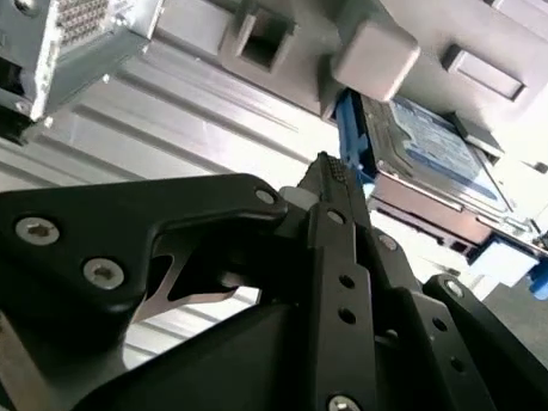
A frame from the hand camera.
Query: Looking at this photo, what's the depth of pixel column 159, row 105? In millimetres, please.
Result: 362
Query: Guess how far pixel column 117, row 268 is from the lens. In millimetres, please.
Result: 76
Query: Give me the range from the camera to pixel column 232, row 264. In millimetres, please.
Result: 109
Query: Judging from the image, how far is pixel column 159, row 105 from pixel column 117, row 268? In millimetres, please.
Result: 305
